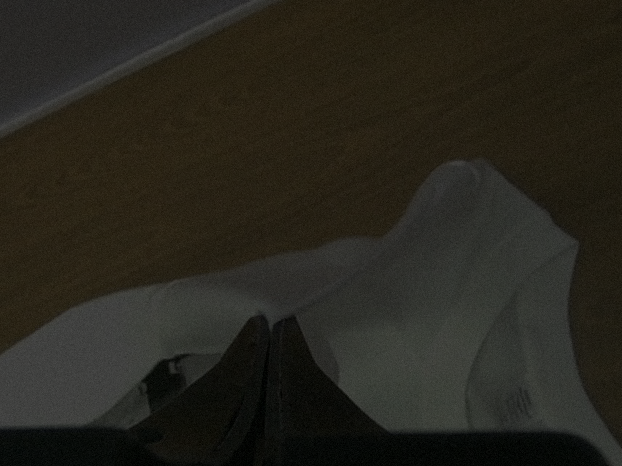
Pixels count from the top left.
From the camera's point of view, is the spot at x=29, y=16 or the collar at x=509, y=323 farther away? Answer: The spot at x=29, y=16.
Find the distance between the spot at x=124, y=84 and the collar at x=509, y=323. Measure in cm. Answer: About 34.3 centimetres.
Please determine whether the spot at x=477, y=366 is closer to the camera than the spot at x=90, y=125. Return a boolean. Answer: True
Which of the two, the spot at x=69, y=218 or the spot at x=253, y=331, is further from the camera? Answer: The spot at x=69, y=218.
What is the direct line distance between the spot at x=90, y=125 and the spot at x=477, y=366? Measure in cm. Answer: About 34.6 centimetres.
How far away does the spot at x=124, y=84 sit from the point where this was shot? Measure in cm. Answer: About 46.4 centimetres.
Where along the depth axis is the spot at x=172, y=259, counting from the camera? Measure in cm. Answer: About 41.3 centimetres.
